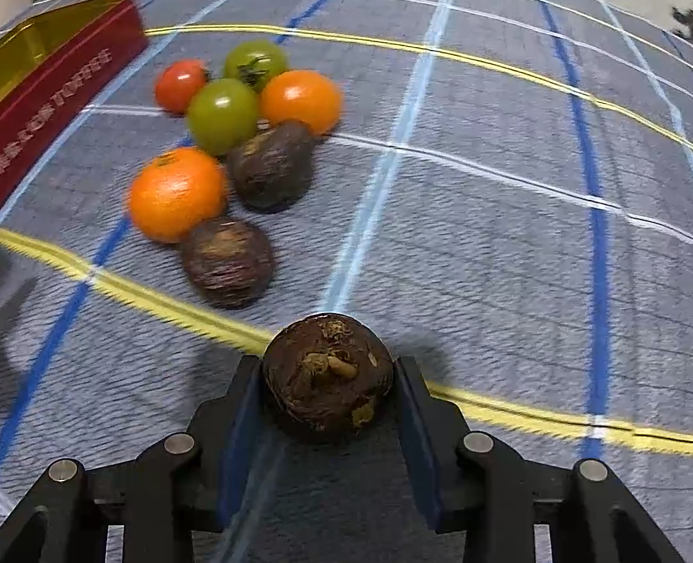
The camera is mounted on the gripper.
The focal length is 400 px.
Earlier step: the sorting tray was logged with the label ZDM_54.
### What's the z-distance of the blue plaid cloth located at <525, 227> from the camera?
160 mm

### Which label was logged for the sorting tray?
ZDM_54

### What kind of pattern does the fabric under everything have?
It has crossing yellow, white and blue lines on a greyish-blue background.

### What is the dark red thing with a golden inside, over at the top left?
It is an open container, like a box or tin, with pale lettering on its side.

### Pixel <429, 497> and pixel <319, 235>: which of them is farther from the lens?
pixel <319, 235>

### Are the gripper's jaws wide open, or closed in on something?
Closed in on something

